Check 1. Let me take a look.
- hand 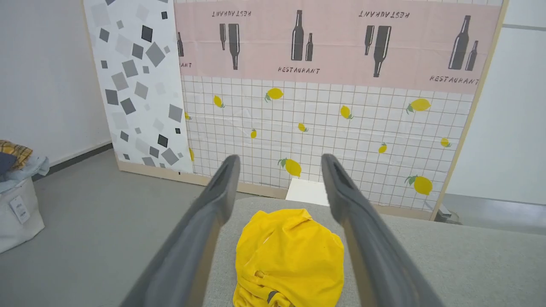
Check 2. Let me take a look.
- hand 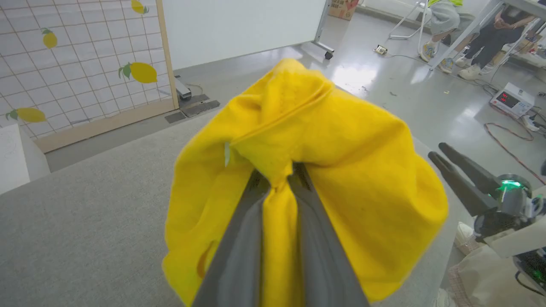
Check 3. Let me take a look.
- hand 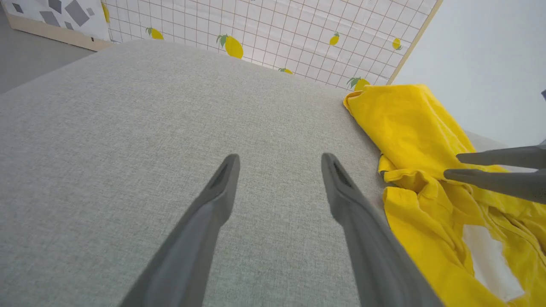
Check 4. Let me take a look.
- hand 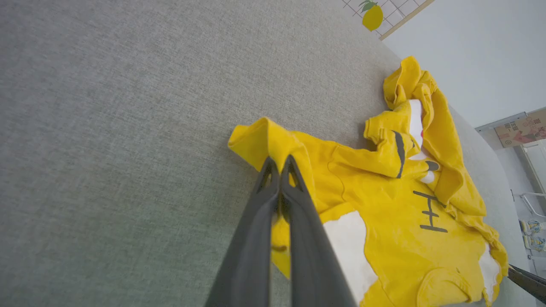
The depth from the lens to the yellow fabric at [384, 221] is 7.1 inches.
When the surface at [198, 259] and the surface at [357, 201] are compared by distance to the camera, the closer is the surface at [198, 259].
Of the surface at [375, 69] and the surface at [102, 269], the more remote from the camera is the surface at [375, 69].
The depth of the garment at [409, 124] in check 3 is 9.5 inches.
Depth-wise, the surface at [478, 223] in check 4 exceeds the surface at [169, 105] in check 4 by 5.0 inches.
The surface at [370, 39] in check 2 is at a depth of 87.3 inches.
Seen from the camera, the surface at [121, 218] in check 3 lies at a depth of 5.7 inches.
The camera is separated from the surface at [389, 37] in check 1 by 29.1 inches.
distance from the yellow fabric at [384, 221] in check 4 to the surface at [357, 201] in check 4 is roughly 1.4 inches
